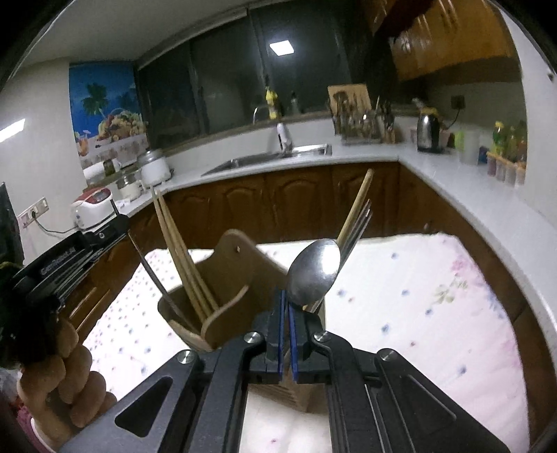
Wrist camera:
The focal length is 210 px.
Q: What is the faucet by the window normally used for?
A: It is used to supply running water at the sink.
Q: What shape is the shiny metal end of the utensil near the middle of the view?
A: A rounded oval bowl
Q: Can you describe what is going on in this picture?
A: A black gripper reaches over a white table toward a brown container holding wooden sticks and metal utensils, and a hand is visible at the left edge. Behind it is a kitchen with brown wooden cabinets, a long pale counter and dark windows. Various pots, bottles and other kitchen items stand along the counter.
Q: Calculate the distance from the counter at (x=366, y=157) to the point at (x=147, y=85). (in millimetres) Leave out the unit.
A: 2260
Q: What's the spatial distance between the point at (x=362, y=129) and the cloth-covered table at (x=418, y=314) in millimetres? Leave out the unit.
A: 1301
